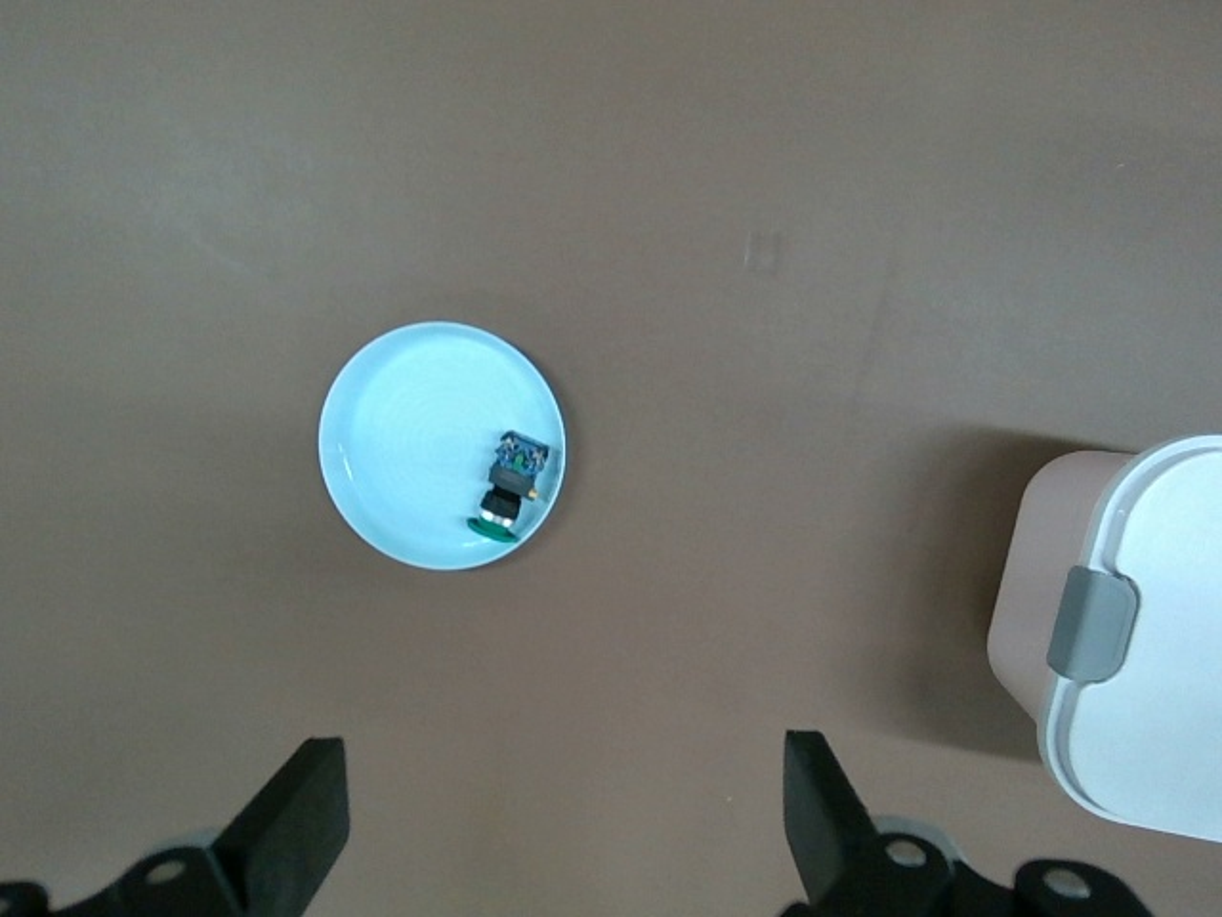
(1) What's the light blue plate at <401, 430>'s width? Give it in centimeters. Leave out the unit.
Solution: 18
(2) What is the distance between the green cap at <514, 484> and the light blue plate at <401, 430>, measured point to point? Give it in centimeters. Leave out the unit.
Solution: 10
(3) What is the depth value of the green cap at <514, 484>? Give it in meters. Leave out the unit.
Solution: 0.54
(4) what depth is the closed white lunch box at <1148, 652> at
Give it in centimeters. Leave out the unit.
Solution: 42
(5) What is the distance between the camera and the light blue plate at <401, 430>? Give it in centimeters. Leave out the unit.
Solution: 56
